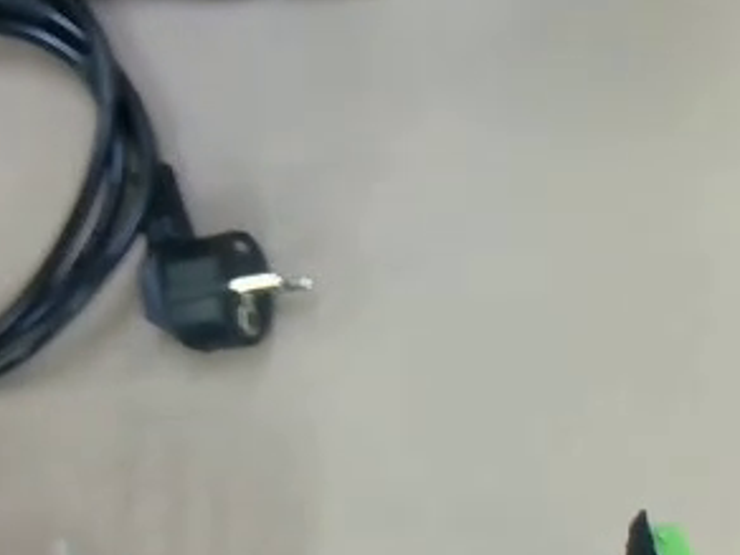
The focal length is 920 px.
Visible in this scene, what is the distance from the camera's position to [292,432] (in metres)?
0.31

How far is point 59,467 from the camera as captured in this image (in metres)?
0.32

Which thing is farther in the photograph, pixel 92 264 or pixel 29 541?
pixel 29 541

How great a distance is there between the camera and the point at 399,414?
0.31m

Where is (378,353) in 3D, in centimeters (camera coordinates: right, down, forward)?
(0.3, 2.5, 30.6)

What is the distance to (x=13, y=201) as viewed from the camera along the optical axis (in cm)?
31.5

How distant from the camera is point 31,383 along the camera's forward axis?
1.036ft

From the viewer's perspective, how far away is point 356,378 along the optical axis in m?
0.31

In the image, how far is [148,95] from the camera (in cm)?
31.1

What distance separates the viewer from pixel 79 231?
0.965 feet

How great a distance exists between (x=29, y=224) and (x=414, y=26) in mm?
151

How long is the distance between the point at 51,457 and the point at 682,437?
223 millimetres

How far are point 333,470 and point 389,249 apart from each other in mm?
77

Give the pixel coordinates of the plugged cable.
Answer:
[196, 282]

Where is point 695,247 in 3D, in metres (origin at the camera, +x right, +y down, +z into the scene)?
(0.110, -0.011, 0.298)

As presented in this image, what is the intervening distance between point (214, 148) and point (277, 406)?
9.1cm
